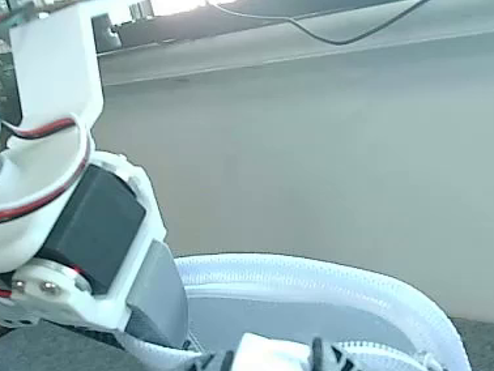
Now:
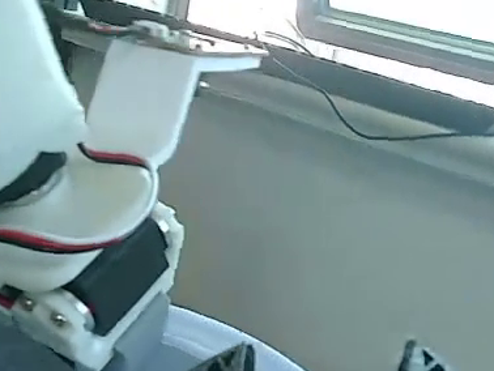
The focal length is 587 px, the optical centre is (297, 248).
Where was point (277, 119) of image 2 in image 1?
[263, 70]
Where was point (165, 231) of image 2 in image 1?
[126, 179]
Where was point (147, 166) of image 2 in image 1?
[75, 122]
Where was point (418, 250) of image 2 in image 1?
[447, 132]
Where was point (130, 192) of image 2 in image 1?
[67, 150]
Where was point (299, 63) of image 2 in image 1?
[258, 5]
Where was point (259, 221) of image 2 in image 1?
[289, 176]
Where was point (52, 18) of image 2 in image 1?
hidden
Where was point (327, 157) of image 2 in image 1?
[323, 84]
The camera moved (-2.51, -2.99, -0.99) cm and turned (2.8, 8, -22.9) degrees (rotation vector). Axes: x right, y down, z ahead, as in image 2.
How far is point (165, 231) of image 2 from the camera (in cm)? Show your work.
Match in image 1: (126, 179)
Lens distortion: small
Corrected for the turn = (126, 179) rotated by (-2.8, -8, 22.9) degrees = (74, 125)
Disparity in y = 125 − 231 = -106 px
Pixels from centre = 125 − 248 = -123 px
Depth = (focal length × move down − pixels from centre × move ahead) / disparity = (587 × (-2.99) − (-123) × (-0.99)) / (-106) = (-1755.13 − 121.77) / (-106) = -1876.9 / (-106) = 17.7 cm
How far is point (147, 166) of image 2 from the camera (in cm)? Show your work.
Match in image 1: (75, 122)
Lens distortion: small
Corrected for the turn = (75, 122) rotated by (-2.8, -8, 22.9) degrees = (47, 49)
Disparity in y = 49 − 166 = -117 px
Pixels from centre = 49 − 248 = -199 px
Depth = (focal length × move down − pixels from centre × move ahead) / disparity = (587 × (-2.99) − (-199) × (-0.99)) / (-117) = (-1755.13 − 197.01) / (-117) = -1952.14 / (-117) = 16.7 cm
